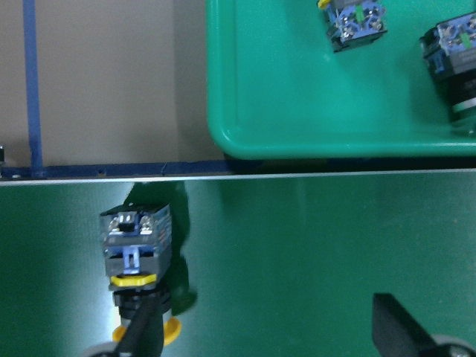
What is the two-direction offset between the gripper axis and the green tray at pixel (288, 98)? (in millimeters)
right 26 mm, then up 108 mm

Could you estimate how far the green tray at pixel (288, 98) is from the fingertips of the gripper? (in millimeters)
169 mm

